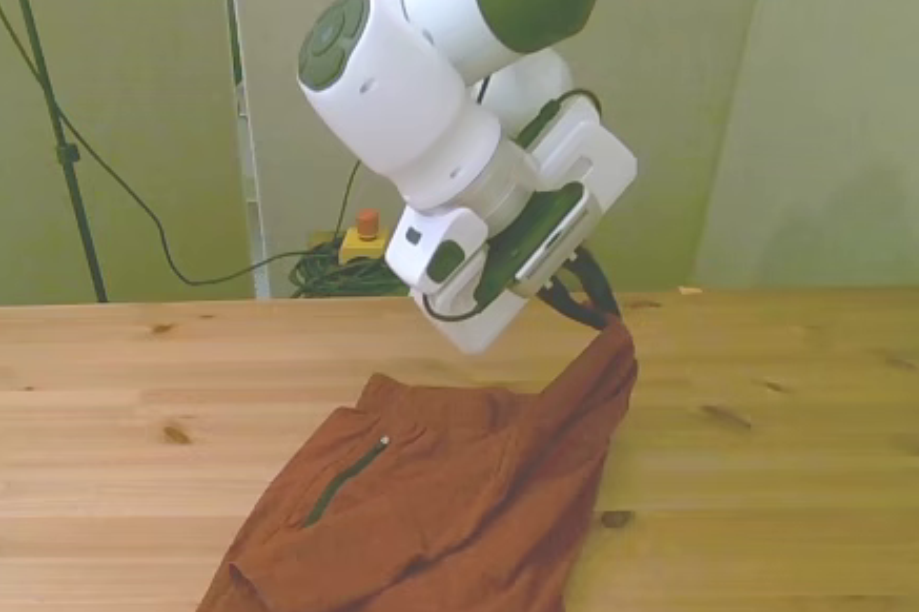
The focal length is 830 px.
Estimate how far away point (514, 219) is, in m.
0.60
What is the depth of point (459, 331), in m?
0.64
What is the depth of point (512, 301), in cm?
64.6
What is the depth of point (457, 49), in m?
0.56
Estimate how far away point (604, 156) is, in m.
0.62
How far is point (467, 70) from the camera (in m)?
0.58
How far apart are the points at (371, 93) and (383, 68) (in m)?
0.02
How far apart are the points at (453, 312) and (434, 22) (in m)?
0.20
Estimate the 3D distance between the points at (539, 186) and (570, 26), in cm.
11.4
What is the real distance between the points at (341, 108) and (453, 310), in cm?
17.8
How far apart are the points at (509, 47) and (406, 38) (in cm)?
7.9
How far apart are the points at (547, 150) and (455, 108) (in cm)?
9.8
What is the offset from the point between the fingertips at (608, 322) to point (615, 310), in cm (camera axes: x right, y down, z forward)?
0.0, -1.0, -1.8
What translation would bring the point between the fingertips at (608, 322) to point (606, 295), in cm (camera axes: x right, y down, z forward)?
-1.0, -2.1, -2.7
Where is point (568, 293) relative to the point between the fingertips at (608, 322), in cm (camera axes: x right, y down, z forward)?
-4.5, -2.2, -4.0
